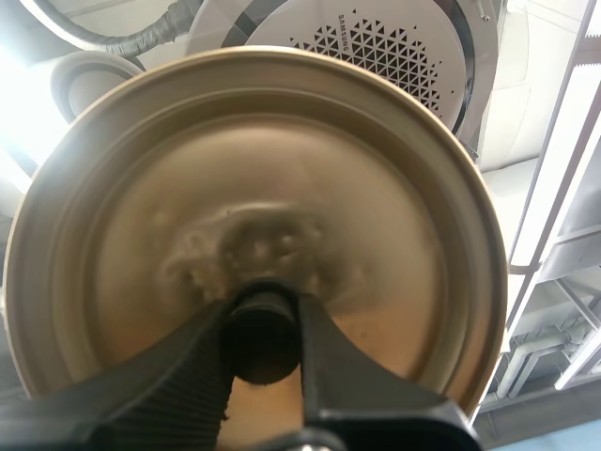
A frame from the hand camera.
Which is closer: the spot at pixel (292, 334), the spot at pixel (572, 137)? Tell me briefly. That would be the spot at pixel (292, 334).
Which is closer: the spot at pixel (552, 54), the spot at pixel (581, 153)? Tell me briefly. Should be the spot at pixel (581, 153).
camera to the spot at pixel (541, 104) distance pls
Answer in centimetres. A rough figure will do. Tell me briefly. I'd say 205 centimetres.
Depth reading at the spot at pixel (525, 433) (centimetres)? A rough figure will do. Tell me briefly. 421 centimetres from the camera.
